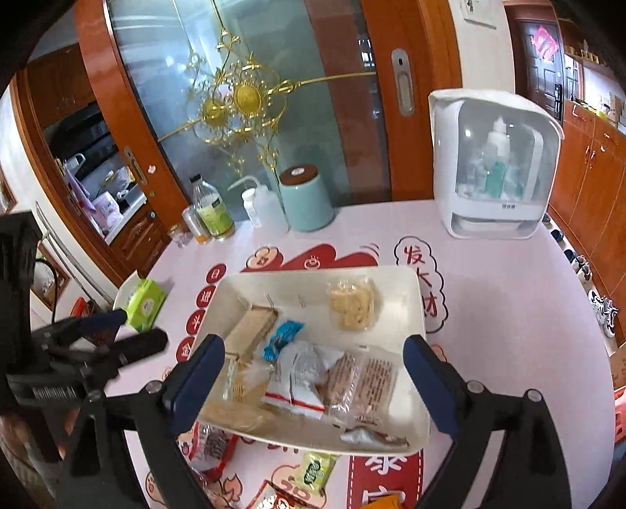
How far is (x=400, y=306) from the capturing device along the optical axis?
0.36 meters

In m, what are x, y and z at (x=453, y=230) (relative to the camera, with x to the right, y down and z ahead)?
(0.283, -0.079, 0.423)

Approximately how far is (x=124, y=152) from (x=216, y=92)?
0.41m

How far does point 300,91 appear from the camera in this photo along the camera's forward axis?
42.2cm

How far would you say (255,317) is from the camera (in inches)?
15.74

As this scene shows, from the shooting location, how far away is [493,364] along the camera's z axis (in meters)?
0.26

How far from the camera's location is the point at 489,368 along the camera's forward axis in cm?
25.9

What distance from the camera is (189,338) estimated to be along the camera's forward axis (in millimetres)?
425

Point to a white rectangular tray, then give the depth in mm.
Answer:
(414,305), 301 mm

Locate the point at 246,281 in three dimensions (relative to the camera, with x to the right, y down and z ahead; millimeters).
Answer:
(-114, 20, 393)

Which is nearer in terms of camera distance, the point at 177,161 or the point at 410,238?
the point at 410,238

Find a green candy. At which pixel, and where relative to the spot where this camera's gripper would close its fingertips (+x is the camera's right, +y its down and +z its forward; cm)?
[313,470], offset (-0.2, 21.5, 9.2)

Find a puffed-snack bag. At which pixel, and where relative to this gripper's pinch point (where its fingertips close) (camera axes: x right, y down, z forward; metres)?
(352, 305), offset (0.054, 0.015, 0.206)

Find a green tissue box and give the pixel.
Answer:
[146,303]

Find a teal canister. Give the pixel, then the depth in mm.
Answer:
(307, 199), 497 mm

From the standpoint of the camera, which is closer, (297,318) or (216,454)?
(216,454)

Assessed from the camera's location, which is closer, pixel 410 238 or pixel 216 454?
pixel 216 454

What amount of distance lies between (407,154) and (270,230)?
0.38 metres

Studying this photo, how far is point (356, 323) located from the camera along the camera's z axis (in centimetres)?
34.5

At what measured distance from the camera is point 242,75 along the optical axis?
389 millimetres

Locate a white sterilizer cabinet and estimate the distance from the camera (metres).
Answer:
(493, 165), 0.312 metres

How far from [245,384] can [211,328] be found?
0.10 meters

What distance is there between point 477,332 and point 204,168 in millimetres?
748
